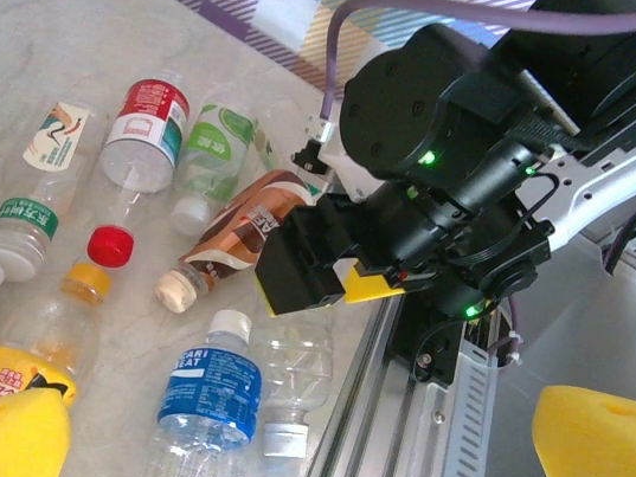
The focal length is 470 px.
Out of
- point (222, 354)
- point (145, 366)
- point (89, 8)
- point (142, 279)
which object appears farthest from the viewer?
point (89, 8)

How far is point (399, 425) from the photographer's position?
0.402 m

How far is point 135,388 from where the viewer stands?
32.7 cm

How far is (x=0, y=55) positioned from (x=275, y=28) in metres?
0.390

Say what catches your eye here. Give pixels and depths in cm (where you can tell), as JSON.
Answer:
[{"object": "brown-labelled bottle", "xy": [238, 237], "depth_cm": 38.6}, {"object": "blue-labelled clear bottle", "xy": [210, 384]}]

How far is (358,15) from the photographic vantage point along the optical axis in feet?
2.162

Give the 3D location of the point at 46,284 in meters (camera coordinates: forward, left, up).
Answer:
(0.340, 0.205, -0.035)

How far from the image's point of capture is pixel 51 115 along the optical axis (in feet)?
1.194

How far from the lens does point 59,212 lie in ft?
1.188

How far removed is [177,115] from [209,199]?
0.309 feet

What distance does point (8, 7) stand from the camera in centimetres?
50.3

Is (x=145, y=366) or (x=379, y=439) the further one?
(x=379, y=439)

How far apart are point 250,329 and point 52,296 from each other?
0.152 metres

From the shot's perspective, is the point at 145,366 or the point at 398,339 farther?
the point at 398,339

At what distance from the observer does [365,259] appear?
28.5 cm

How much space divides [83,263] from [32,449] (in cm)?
26.7

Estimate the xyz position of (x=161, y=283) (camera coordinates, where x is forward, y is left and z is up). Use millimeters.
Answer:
(357, 122, -35)

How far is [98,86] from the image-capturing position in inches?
19.22
